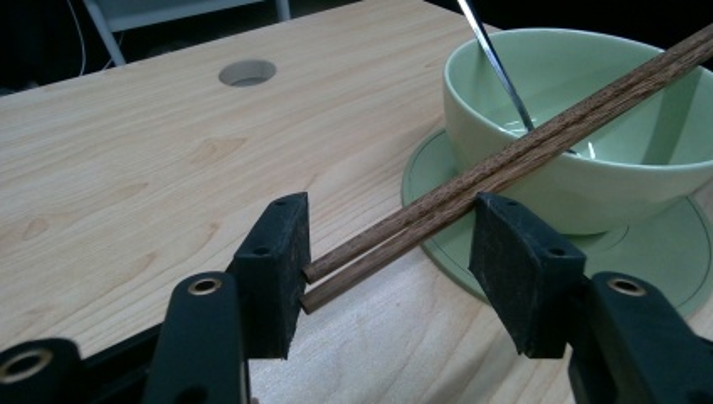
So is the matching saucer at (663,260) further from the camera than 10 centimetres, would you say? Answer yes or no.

yes

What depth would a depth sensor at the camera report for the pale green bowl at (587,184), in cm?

approximately 12.9 centimetres

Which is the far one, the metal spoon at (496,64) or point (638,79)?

the metal spoon at (496,64)

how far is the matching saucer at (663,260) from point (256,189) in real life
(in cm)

approximately 21.2 centimetres

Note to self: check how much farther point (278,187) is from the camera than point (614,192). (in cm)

approximately 8.7 centimetres

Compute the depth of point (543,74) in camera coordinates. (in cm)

approximately 21.1 centimetres

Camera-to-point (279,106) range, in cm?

approximately 27.8 centimetres

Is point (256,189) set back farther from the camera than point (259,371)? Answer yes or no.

yes

